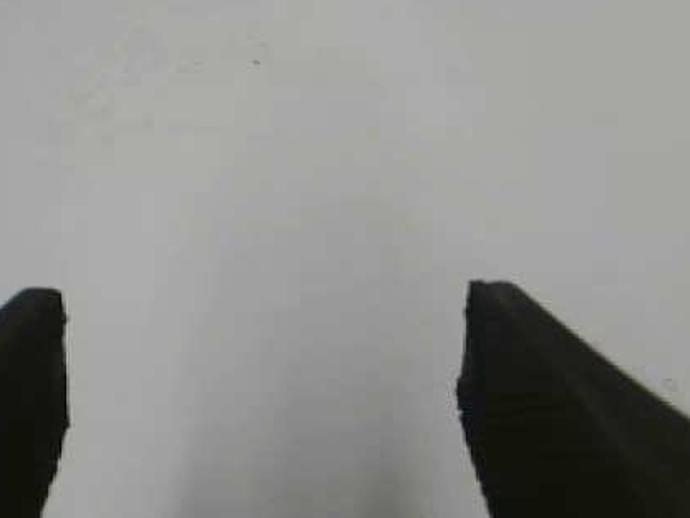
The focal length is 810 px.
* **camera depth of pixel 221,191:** 16.1in
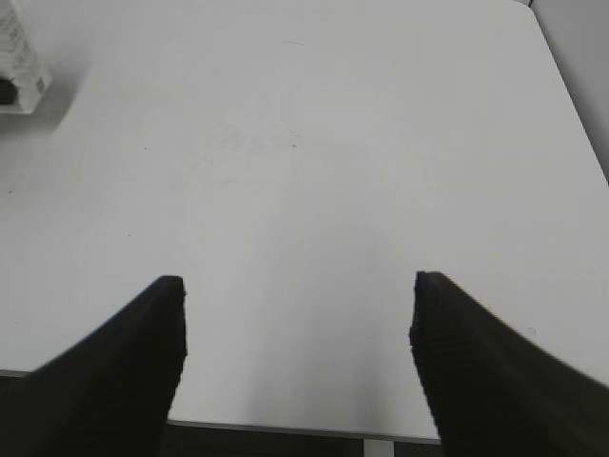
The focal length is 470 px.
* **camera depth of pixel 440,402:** 4.1in
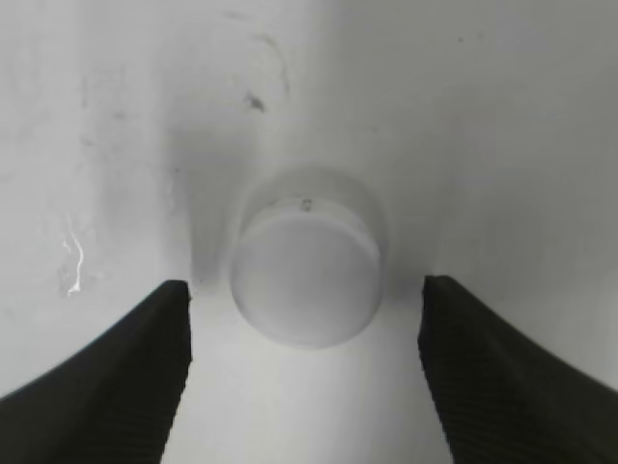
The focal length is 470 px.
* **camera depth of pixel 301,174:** 4.5in
